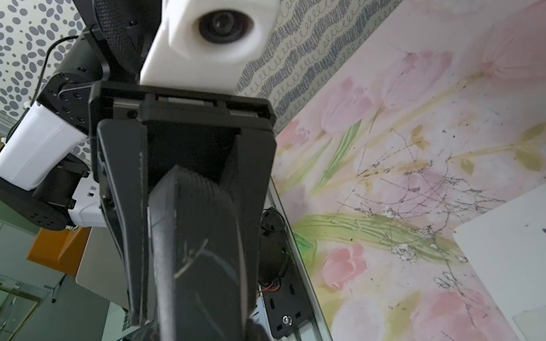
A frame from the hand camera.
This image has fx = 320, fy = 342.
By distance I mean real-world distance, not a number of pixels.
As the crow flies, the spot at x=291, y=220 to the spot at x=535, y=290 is 30 cm.
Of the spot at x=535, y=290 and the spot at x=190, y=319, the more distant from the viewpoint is the spot at x=535, y=290.
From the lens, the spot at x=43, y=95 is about 24 cm away.
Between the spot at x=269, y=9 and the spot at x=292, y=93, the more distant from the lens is the spot at x=292, y=93.
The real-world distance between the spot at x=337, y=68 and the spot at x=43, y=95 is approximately 59 cm.
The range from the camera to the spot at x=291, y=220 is 56 cm.
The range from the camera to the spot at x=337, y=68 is 71 cm.
